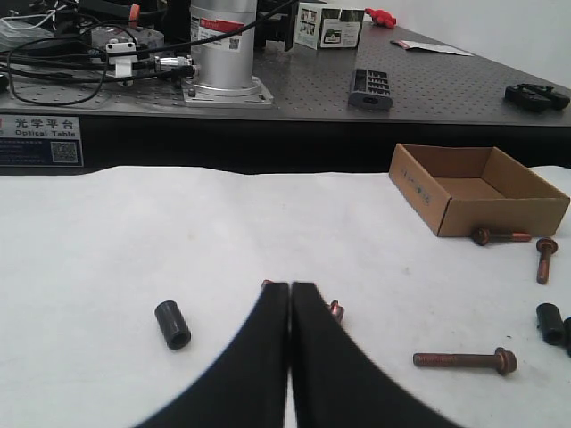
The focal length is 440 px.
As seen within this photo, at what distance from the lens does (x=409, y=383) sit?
0.313 meters

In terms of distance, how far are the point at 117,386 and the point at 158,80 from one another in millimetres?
525

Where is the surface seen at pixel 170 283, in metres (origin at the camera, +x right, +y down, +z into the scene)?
(-0.098, 0.076, 0.375)

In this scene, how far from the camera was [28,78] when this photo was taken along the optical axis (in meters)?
0.631

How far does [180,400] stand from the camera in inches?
2.61

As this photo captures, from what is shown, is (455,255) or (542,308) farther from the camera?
(455,255)

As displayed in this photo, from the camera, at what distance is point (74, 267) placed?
1.250 ft

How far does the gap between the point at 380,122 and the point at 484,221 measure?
23.4cm

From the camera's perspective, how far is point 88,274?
14.77 inches

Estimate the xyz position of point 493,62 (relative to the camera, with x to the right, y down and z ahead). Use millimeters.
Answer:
(565, -360, 1210)

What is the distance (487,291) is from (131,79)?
0.529m

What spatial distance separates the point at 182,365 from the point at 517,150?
2.164 feet

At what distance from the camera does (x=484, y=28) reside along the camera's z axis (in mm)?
1273

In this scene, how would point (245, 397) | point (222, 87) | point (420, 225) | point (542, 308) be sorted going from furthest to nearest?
point (222, 87) → point (420, 225) → point (542, 308) → point (245, 397)

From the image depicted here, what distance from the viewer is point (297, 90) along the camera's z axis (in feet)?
2.478

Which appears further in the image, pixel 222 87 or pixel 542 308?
pixel 222 87

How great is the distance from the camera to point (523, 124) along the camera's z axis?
0.723m

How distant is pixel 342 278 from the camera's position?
406 millimetres

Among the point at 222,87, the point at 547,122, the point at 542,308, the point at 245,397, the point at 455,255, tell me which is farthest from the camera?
the point at 547,122

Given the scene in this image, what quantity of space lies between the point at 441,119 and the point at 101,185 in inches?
19.87

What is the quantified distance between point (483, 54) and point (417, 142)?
760mm

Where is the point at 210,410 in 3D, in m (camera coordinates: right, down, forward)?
(-0.011, 0.031, 0.063)

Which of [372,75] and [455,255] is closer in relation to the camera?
[455,255]
